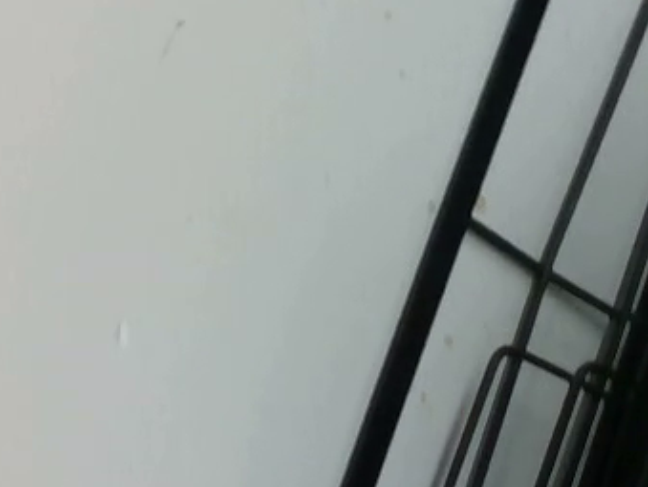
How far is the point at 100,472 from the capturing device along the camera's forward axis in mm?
251

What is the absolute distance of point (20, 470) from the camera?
0.240 metres

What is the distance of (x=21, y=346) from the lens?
0.239 meters

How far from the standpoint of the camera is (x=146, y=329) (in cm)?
25.7

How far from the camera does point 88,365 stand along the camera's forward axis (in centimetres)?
24.8

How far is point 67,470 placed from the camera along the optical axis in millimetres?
247

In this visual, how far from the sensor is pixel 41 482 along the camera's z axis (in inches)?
9.57

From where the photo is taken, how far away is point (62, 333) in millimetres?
244
